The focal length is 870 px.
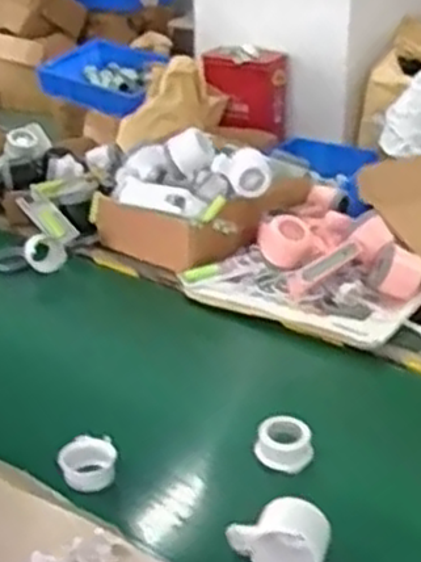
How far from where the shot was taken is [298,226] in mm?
1254

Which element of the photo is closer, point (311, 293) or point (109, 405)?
point (311, 293)

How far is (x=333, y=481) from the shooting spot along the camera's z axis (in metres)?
1.216

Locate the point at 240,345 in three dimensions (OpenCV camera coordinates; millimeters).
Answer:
(45, 97, 1298)

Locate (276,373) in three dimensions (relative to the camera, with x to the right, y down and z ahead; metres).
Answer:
(0.094, 0.134, 1.266)

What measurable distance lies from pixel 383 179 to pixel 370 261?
0.435ft

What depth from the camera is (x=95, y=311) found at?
4.610 ft

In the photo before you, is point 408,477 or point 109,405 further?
point 109,405

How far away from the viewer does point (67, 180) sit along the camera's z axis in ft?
4.872

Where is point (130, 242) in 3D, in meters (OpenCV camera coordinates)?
(-0.128, -0.061, 1.394)

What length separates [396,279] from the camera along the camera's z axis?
1180mm

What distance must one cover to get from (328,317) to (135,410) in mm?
402

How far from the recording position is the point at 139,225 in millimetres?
1378

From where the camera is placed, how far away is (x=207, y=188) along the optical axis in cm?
136.0

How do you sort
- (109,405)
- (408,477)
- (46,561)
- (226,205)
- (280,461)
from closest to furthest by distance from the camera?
1. (46,561)
2. (280,461)
3. (408,477)
4. (226,205)
5. (109,405)

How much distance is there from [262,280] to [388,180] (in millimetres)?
231

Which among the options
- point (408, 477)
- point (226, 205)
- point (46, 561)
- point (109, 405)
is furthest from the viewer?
point (109, 405)

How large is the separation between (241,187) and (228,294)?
0.187 metres

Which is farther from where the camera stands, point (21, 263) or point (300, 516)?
point (21, 263)

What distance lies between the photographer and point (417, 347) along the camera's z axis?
108.4cm

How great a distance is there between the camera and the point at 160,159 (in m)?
1.401

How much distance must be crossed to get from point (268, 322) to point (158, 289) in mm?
198

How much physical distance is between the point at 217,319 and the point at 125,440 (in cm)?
27.6
